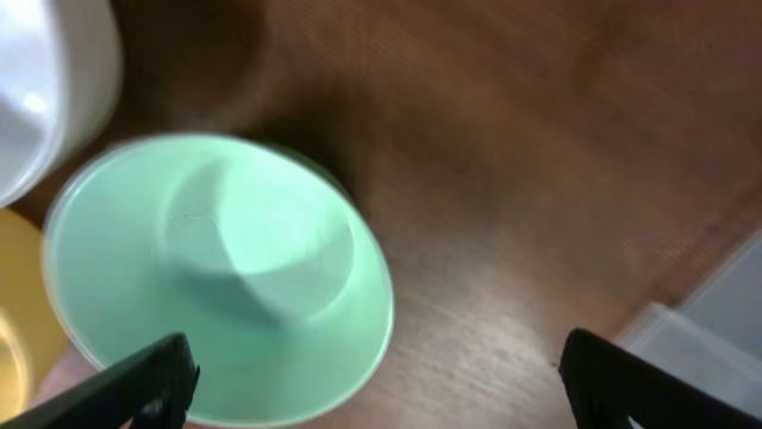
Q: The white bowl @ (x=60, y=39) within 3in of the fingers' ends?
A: No.
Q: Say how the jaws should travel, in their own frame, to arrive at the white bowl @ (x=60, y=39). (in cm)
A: left: 8.8, up: 6.9, forward: 4.5
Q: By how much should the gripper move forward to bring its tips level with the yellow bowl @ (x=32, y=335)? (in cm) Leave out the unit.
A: 4.5
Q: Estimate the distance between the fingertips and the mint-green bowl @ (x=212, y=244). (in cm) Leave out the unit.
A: 11.3
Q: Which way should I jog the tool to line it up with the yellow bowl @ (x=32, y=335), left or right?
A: left
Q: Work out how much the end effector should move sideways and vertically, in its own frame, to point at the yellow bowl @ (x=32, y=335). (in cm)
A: left: 13.9, down: 3.8
